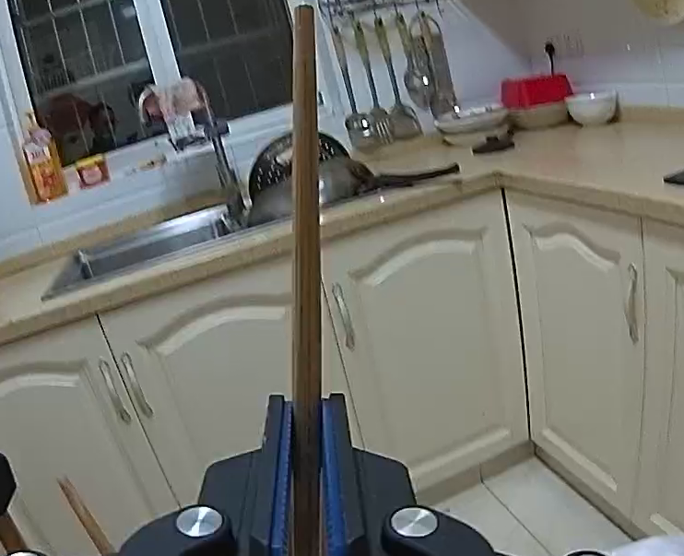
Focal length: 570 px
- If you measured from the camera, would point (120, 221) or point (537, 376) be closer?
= point (537, 376)
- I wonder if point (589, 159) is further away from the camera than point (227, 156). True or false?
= false
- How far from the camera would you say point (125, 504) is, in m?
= 1.10
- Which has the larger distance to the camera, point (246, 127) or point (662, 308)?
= point (246, 127)
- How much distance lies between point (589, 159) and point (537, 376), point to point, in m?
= 0.52
